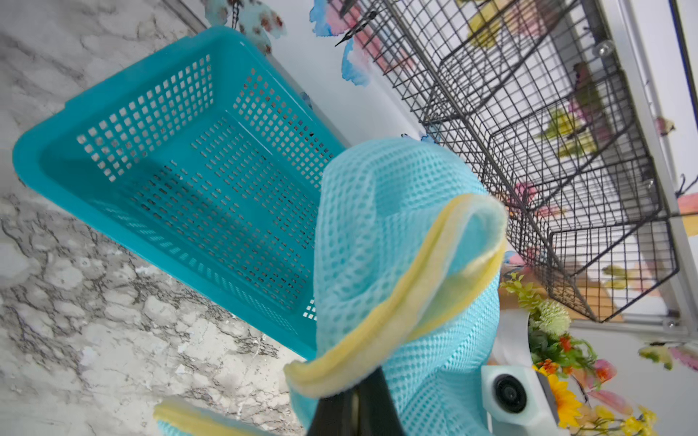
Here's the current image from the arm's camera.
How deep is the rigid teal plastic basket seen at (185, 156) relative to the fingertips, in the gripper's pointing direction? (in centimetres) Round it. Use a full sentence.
Along the gripper's pointing direction, the rigid teal plastic basket seen at (185, 156) lies ahead of the fingertips by 28 cm.
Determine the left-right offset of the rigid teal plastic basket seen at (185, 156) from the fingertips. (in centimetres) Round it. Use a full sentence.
The arm's lateral step to align the jaws with the rigid teal plastic basket seen at (185, 156) is 23 cm left.
